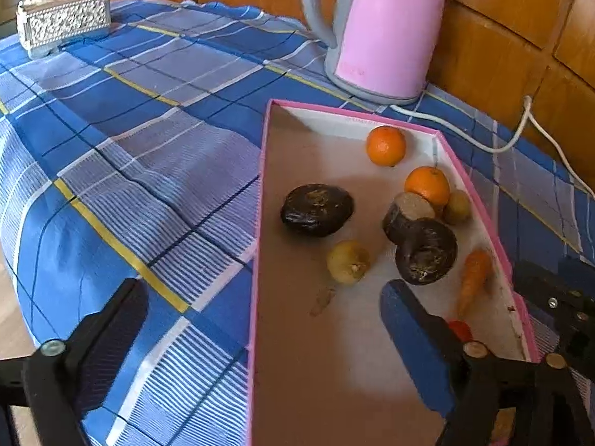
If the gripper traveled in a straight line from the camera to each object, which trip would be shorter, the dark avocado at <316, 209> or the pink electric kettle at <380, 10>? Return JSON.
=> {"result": "the dark avocado"}
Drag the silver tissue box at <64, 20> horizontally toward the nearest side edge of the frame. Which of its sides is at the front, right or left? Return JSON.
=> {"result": "left"}
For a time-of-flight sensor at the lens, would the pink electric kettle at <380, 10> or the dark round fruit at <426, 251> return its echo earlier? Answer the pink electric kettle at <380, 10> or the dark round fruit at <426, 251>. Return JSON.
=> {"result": "the dark round fruit"}
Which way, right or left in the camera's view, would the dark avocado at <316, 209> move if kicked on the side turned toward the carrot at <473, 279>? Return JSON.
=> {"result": "left"}
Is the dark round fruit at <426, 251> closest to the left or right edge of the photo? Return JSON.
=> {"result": "right"}
